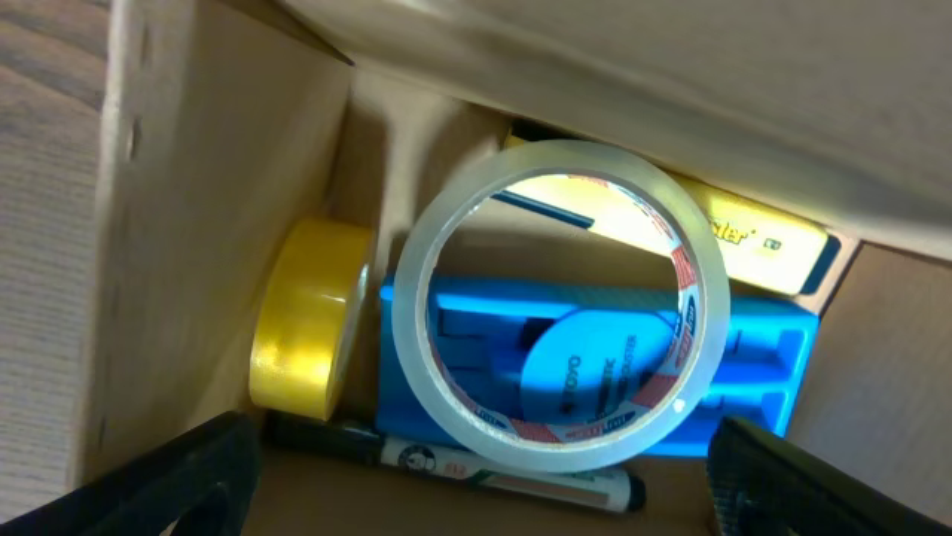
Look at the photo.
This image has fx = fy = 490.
Q1. Looking down the gripper's axis, how far ahead of the tips is the box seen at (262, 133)?
A1. 2.3 cm

Q2. how much to nudge the hand left or right for the tape roll seen at (527, 445)
A2. Right by 1.4 cm

Q3. Which side would I find the box on relative to my fingers, left or right?
A3. Left

Q4. How much do I need to move up or down, in my own frame, to center the gripper on the box?
A4. Up by 5.5 cm

